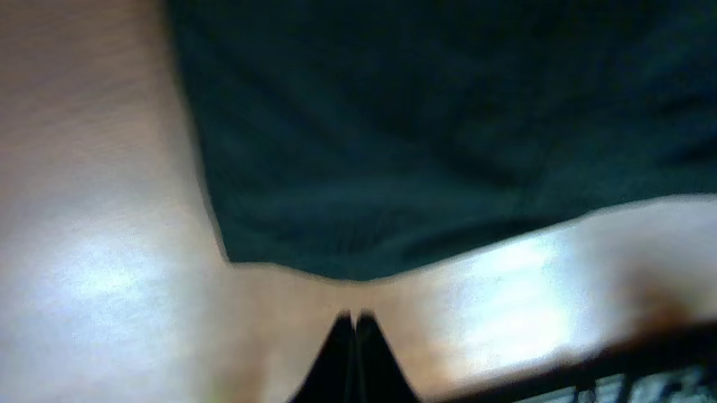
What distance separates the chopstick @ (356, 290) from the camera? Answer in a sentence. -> I can't answer that: there isn't a chopstick in the photo.
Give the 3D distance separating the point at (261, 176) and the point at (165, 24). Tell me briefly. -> Estimated: 88 millimetres.
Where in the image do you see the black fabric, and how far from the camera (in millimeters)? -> (448, 134), 216 millimetres
